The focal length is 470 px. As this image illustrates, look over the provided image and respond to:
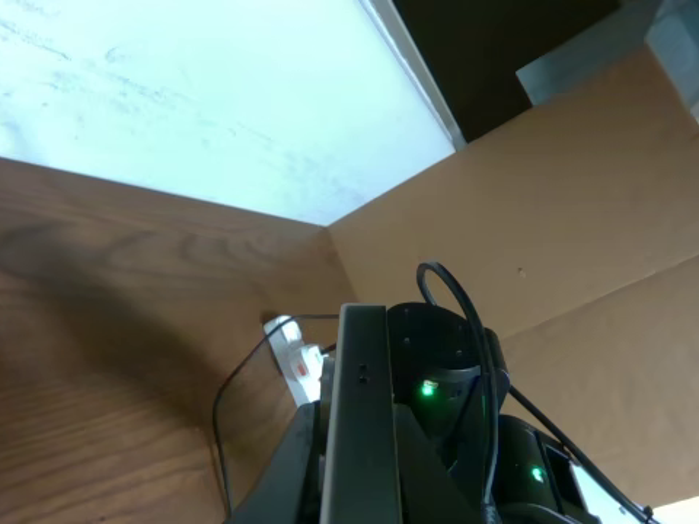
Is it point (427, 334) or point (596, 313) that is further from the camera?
point (596, 313)

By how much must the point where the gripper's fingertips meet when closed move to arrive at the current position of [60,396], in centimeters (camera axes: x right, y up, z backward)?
(-24.5, -7.9, -30.8)

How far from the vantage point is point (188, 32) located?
415 mm

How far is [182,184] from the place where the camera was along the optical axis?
0.664m

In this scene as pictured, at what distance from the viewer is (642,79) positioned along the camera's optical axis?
874 millimetres

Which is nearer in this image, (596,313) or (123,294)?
(123,294)

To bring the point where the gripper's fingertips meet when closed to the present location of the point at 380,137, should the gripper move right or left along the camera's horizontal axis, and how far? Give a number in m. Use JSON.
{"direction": "right", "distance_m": 0.051}

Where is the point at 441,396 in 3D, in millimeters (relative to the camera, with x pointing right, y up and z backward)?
(45, -65, -226)

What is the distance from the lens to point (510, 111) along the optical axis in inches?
39.57

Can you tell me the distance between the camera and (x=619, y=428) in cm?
89.6

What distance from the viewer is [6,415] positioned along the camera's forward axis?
361mm

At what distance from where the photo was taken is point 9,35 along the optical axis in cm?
35.0

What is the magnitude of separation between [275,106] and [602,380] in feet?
2.608

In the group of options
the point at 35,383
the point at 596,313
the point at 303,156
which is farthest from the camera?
the point at 596,313

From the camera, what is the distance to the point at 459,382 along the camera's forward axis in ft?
0.746

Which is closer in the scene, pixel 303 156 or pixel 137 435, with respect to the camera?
pixel 137 435

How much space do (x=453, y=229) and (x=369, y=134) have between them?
13.80 inches

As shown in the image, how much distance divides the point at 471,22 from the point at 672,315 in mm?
646

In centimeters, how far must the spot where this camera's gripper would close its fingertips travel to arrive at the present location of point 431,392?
13.6

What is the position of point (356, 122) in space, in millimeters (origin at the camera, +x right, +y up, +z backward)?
(11, 207, -705)

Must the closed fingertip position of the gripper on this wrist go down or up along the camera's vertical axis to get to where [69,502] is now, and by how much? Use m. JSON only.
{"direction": "down", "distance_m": 0.152}

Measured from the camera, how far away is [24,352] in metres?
0.393

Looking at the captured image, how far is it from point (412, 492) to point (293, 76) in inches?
21.04

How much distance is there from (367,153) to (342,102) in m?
0.205

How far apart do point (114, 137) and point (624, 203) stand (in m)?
0.865

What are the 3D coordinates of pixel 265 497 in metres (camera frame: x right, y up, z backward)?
(-0.011, -0.031, -0.062)

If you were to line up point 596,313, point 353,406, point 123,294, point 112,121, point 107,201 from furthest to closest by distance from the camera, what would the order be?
point 596,313 → point 107,201 → point 123,294 → point 112,121 → point 353,406
